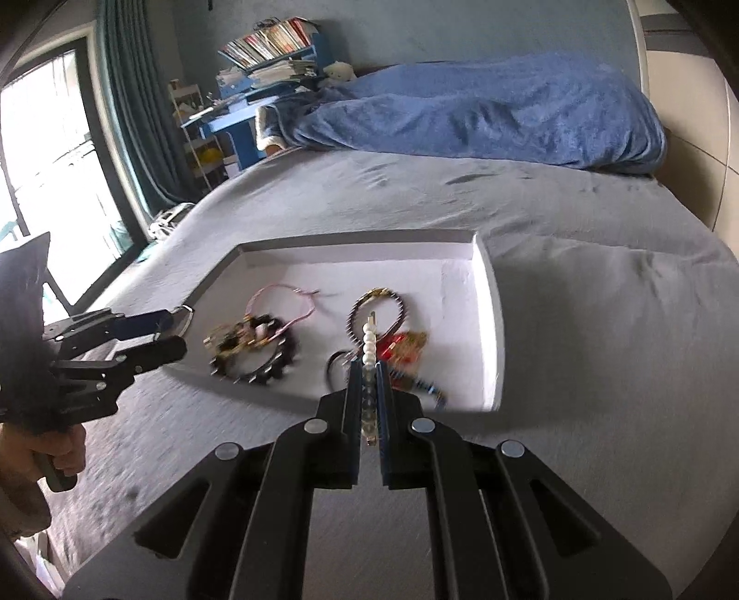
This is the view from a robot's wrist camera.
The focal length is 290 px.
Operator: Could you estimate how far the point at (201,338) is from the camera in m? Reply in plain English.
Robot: About 0.269 metres from the camera.
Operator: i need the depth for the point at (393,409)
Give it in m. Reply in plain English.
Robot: The depth is 0.088 metres.
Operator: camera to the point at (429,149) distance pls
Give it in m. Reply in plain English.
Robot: I'd say 0.745 metres.
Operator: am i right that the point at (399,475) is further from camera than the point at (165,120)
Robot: No
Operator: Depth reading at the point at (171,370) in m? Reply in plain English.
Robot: It's roughly 0.205 metres from the lens.
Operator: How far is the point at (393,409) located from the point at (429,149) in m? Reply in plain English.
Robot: Somewhere around 0.840 metres.
